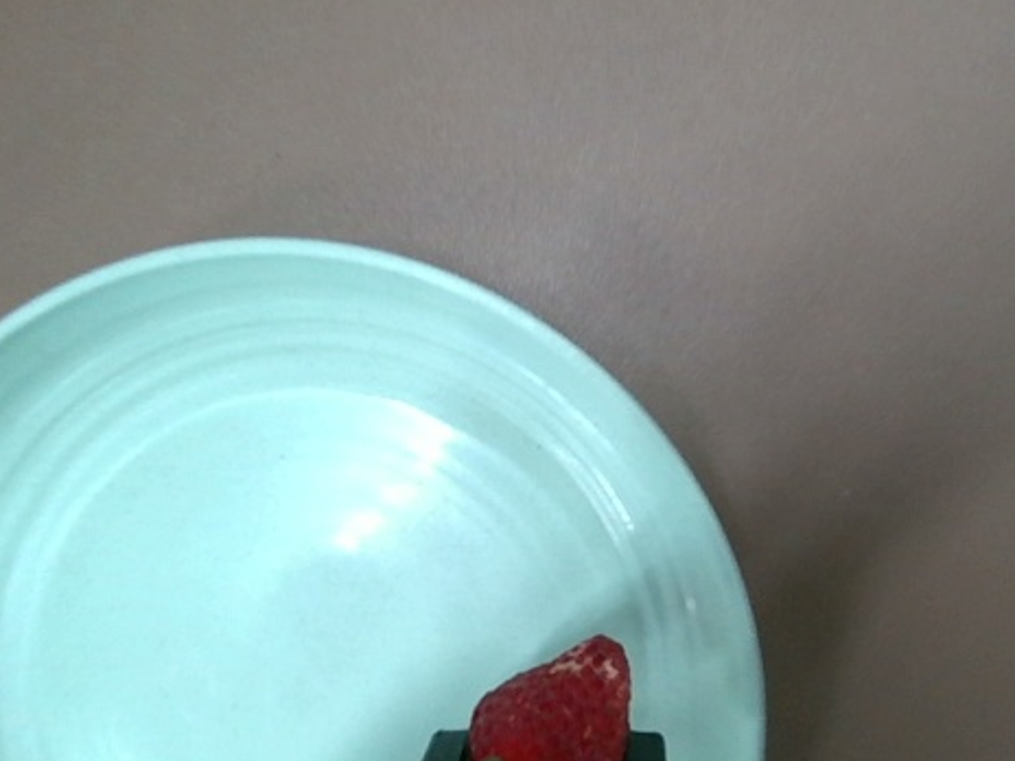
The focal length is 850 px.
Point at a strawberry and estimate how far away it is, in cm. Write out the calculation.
Location: (550, 735)
Edges: (472, 731), (623, 753)
Size in pixels = sqrt((623 - 472)^2 + (753 - 731)^2) = 153 px
Actual size ≈ 2.6 cm
Distance from the camera = focal length * actual size / size in pixels = 850 * 2.6 / 153 = 14.4 cm
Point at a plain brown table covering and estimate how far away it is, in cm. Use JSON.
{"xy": [913, 213], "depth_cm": 19.3}
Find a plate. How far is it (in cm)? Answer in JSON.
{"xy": [248, 501], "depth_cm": 19.3}
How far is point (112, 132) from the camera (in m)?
0.193
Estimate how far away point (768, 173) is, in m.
0.192
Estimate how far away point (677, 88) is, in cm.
19.1
